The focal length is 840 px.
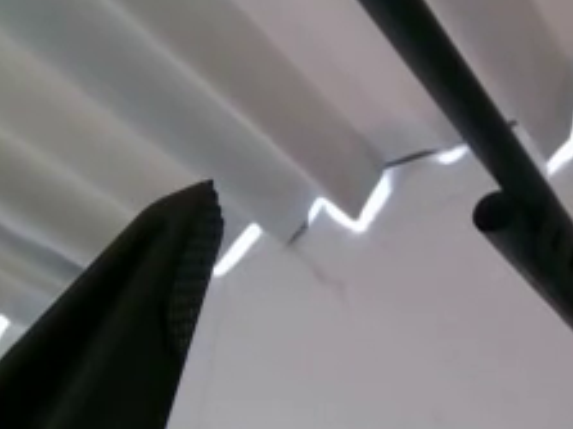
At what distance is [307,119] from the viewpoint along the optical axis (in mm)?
1423

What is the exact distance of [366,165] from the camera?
1.52 m

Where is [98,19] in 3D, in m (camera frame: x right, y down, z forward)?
(-0.250, -0.272, 1.245)

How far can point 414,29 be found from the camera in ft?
1.05

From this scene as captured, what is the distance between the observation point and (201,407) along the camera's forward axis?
154.7 centimetres

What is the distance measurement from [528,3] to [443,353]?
551mm

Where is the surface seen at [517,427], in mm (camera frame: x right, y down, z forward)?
(326, 303, 1134)

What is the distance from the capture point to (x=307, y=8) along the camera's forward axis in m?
1.27

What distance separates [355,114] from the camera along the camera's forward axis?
1.46 metres

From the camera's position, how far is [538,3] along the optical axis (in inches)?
47.50

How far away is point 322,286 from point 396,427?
0.34 meters

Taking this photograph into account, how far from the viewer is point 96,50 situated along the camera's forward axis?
1.29 metres

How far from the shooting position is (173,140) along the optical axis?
1410 millimetres

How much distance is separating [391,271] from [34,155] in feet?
2.01

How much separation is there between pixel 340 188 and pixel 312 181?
0.06 m

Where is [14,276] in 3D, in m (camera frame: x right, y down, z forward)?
(-0.513, 0.122, 1.770)

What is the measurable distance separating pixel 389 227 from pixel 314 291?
0.18 meters
